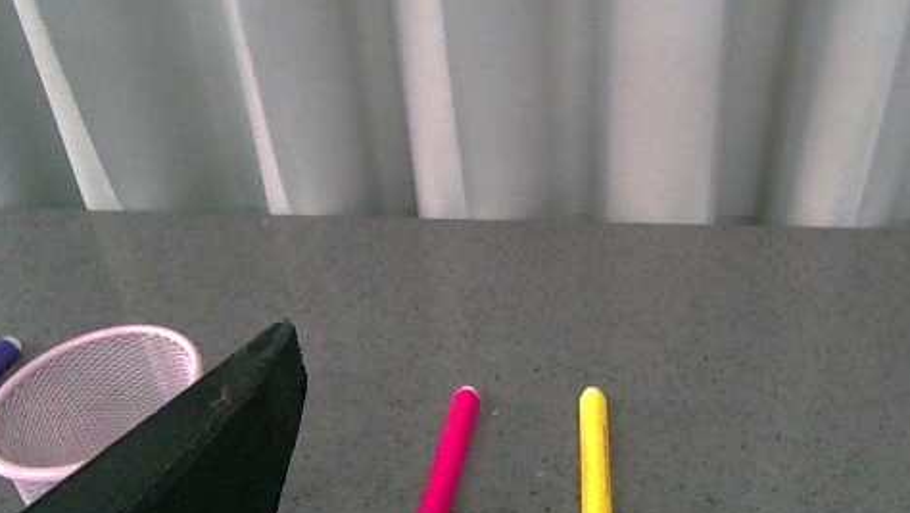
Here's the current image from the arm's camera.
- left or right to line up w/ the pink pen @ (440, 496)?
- left
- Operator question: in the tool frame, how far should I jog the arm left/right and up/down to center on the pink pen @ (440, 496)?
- left: 6.1 cm, down: 27.1 cm
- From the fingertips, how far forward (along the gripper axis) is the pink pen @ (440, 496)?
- 18.4 cm
